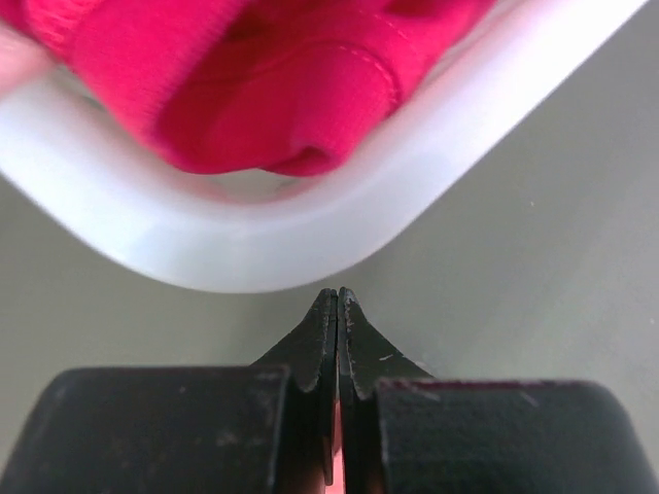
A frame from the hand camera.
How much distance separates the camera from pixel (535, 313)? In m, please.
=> Approximately 0.183 m
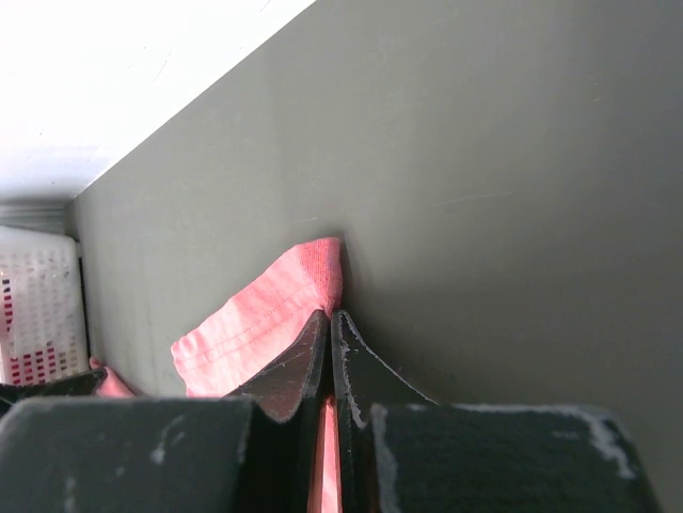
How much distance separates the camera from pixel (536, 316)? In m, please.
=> Approximately 0.098 m
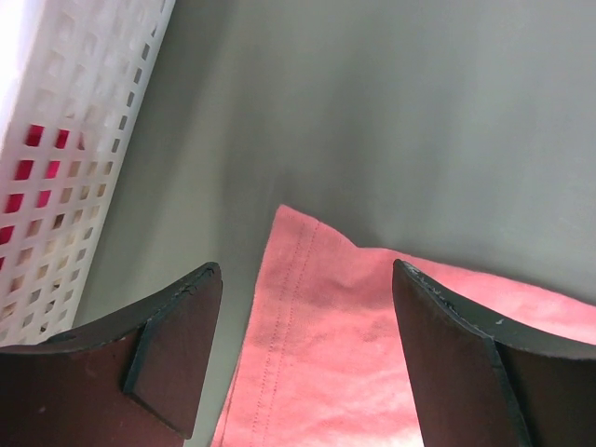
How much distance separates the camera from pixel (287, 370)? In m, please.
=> Approximately 0.175 m
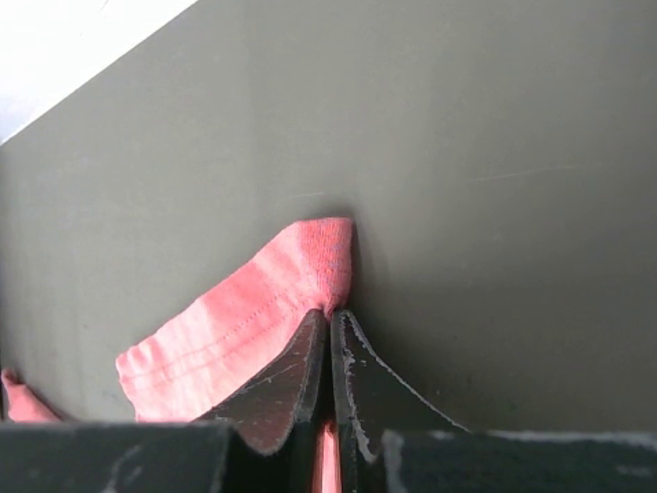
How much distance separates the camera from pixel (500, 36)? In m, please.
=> Approximately 0.107 m
